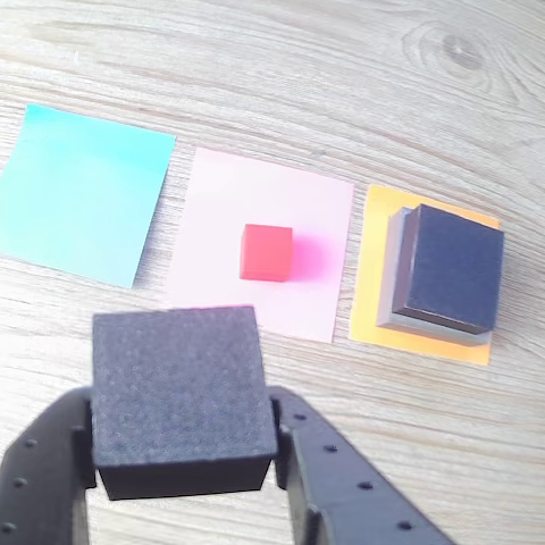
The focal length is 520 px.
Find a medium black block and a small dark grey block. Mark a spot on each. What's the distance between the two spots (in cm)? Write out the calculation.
Medium black block: pixel (450, 267), depth ≈ 27.3 cm
Small dark grey block: pixel (177, 399), depth ≈ 11.0 cm
Offset across the image ≈ 15.3 cm
Depth offset = 27.3 − 11.0 = 16.3 cm
Straight-line distance = √(offset across the image² + depth offset²) = √(15.3² + 16.3²) = 22.4 cm
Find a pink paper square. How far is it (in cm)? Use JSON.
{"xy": [215, 210], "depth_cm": 32.8}
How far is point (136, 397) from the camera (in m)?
0.110
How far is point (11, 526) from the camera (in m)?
0.069
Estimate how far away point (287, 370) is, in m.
0.303
